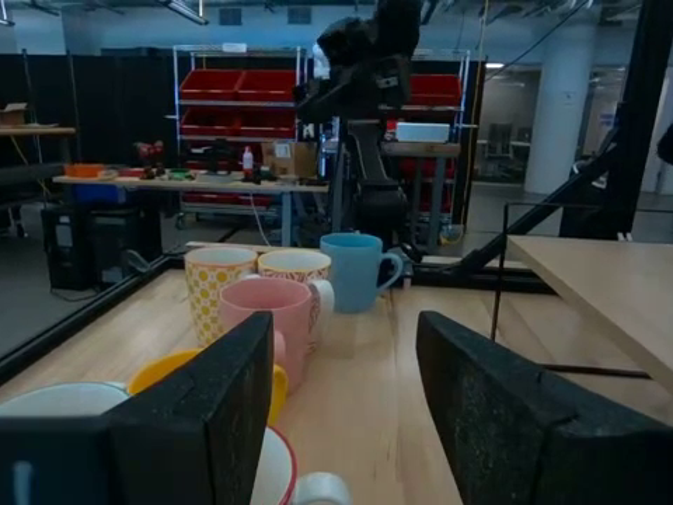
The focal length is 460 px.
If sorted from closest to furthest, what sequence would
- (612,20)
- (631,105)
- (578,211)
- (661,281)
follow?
1. (661,281)
2. (631,105)
3. (578,211)
4. (612,20)

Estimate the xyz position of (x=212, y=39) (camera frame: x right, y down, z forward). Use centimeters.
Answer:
(-138.4, -236.0, 497.0)

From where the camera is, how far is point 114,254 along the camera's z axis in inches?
130.86

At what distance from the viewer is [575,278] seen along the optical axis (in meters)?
0.368

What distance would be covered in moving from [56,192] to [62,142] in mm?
626

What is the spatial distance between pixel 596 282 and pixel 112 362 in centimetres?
46.9

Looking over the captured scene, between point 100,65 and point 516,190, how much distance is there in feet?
15.142

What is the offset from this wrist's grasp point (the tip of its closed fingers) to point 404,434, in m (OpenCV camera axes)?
(0.054, 0.137, 0.285)

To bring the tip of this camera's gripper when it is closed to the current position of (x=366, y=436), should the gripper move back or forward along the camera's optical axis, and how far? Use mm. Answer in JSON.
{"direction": "forward", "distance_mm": 279}

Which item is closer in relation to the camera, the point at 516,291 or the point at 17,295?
the point at 516,291

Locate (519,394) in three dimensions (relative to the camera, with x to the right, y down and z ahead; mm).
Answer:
(27, 21, 67)

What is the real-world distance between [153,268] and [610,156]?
76.1cm

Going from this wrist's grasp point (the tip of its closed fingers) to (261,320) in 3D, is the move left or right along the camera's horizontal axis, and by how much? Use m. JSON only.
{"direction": "left", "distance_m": 0.021}

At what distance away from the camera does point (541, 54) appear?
15.734ft

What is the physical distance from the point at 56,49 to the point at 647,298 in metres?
6.040

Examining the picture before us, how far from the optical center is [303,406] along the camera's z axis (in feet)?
1.396

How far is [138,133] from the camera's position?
183.15 inches

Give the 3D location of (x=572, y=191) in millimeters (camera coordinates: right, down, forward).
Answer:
(379, -98, 749)

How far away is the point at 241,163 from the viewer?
3.531m

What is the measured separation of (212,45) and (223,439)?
5.526m

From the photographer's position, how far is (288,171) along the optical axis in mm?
3500

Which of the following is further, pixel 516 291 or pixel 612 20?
pixel 612 20

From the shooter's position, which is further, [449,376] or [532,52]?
[532,52]

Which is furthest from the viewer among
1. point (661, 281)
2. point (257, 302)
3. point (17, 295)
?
point (17, 295)

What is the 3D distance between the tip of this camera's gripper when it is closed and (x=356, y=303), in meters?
0.547

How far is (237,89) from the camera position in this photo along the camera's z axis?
475.1 centimetres

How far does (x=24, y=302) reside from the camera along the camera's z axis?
3.028 meters
